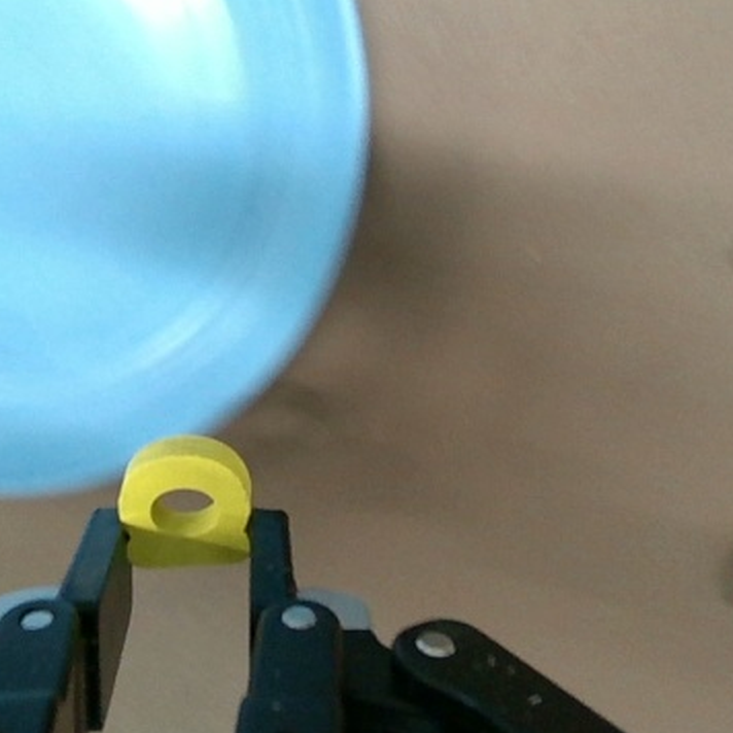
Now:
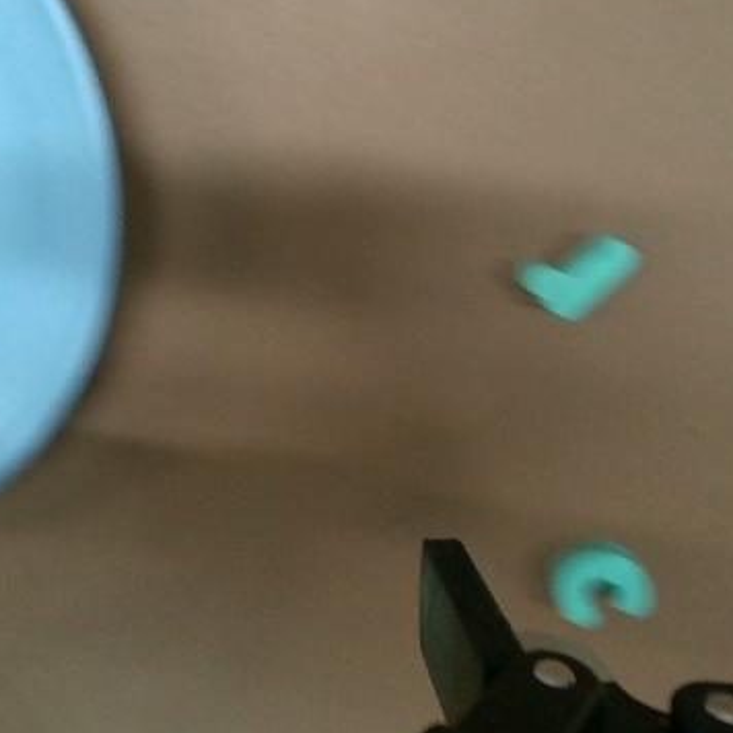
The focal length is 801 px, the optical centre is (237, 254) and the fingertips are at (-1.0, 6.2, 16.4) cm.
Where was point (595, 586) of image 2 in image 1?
out of view
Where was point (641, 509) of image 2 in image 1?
out of view
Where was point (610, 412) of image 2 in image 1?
out of view
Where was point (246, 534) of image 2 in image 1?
[432, 509]
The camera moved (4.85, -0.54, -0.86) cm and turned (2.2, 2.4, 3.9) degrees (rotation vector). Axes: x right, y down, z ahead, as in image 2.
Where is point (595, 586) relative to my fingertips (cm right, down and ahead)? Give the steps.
Same point in image 1: out of view, so can't triangulate
Depth ≈ 22.9 cm
Right of the camera ≈ 10.4 cm
Down from the camera ≈ 9.6 cm
Offset = (right, down, depth) - fingertips = (10.4, 9.6, 22.9) - (-1.0, 6.2, 16.4) = (11.4, 3.4, 6.5) cm
If I closed now, would that point be between the fingertips? no
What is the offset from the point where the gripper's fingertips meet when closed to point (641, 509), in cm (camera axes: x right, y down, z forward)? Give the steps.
Same point in image 1: out of view, so can't triangulate
Depth ≈ 22.5 cm
Right of the camera ≈ 11.5 cm
Down from the camera ≈ 7.3 cm
Offset = (right, down, depth) - fingertips = (11.5, 7.3, 22.5) - (-1.0, 6.2, 16.4) = (12.5, 1.1, 6.1) cm
If I closed now, would that point be between the fingertips? no
